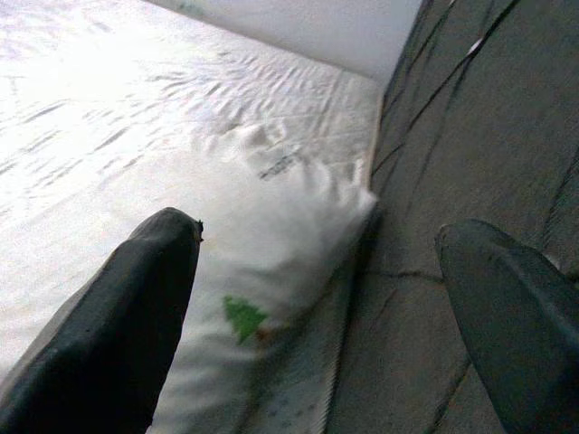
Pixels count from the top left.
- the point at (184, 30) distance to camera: 1.136 m
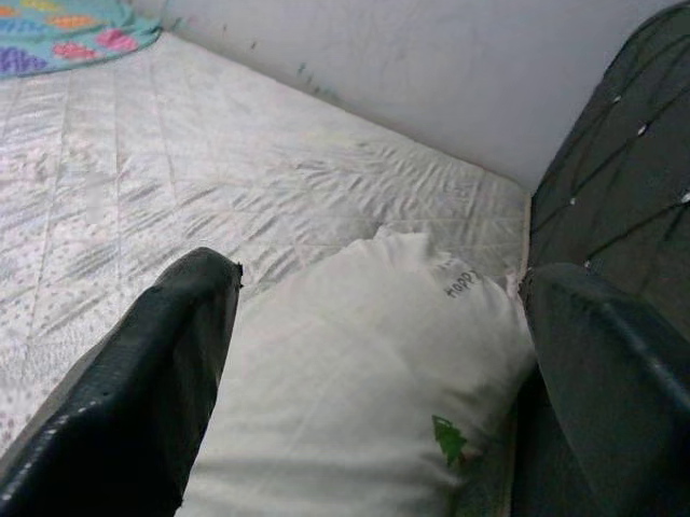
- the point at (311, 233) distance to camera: 0.843 m
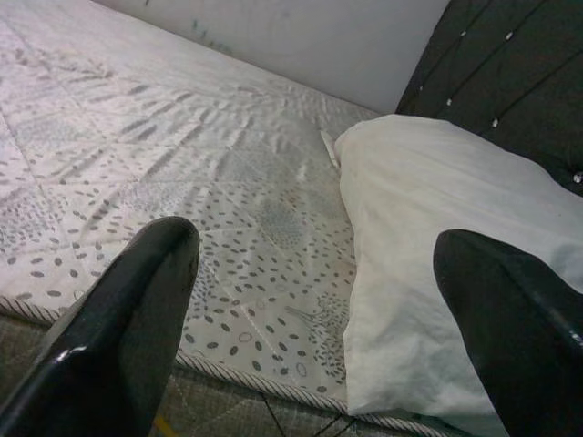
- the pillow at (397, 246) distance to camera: 0.328 m
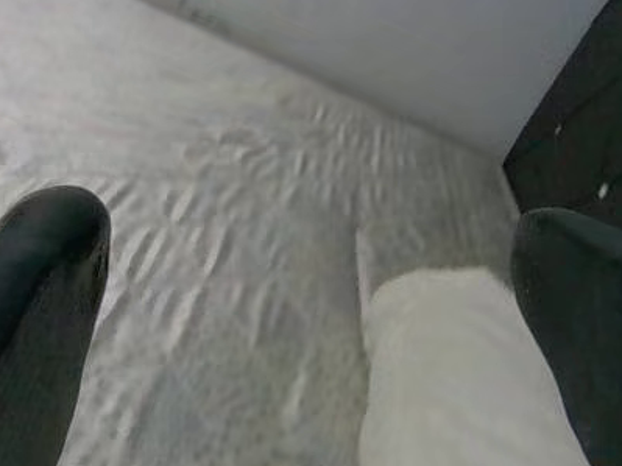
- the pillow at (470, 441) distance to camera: 0.469 m
